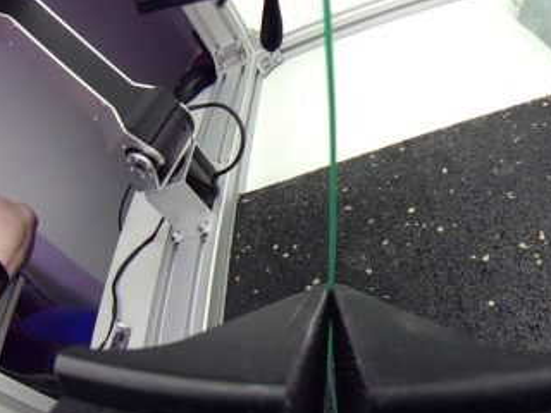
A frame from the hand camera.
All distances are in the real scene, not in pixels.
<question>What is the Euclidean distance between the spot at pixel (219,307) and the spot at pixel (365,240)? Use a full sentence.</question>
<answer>The spot at pixel (219,307) and the spot at pixel (365,240) sit about 15.4 centimeters from each other.</answer>
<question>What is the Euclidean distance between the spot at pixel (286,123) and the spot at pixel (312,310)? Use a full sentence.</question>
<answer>The spot at pixel (286,123) and the spot at pixel (312,310) sit about 49.1 centimeters from each other.</answer>
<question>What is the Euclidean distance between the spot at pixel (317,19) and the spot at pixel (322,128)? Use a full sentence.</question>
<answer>The spot at pixel (317,19) and the spot at pixel (322,128) sit about 30.2 centimeters from each other.</answer>
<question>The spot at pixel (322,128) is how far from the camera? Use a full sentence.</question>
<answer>The spot at pixel (322,128) has a depth from the camera of 49.9 centimeters.</answer>
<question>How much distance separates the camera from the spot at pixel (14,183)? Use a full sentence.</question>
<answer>Along the camera's viewing axis, the spot at pixel (14,183) is 122.5 centimeters out.</answer>
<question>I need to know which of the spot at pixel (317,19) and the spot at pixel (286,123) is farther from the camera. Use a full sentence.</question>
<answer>In terms of distance to the camera, between the spot at pixel (317,19) and the spot at pixel (286,123) the larger belongs to the spot at pixel (317,19).</answer>
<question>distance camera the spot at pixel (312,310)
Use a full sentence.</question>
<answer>The spot at pixel (312,310) has a depth from the camera of 8.1 centimeters.</answer>
